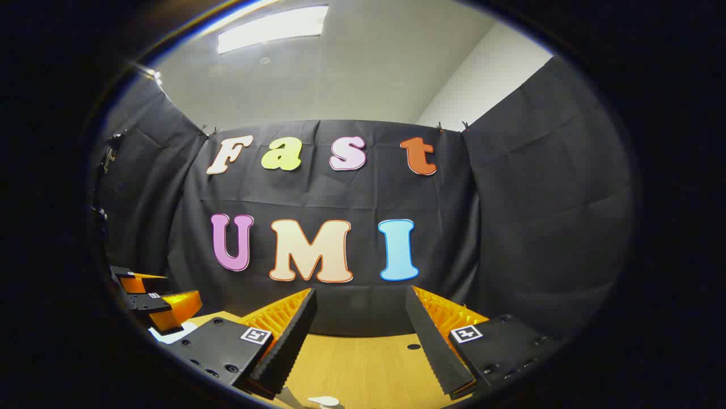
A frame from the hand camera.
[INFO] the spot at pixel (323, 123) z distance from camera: 103.1cm.
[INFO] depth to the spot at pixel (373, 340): 63.6cm.
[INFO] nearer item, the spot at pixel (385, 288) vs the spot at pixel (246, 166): The spot at pixel (385, 288).
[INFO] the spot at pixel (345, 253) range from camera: 77.5cm.
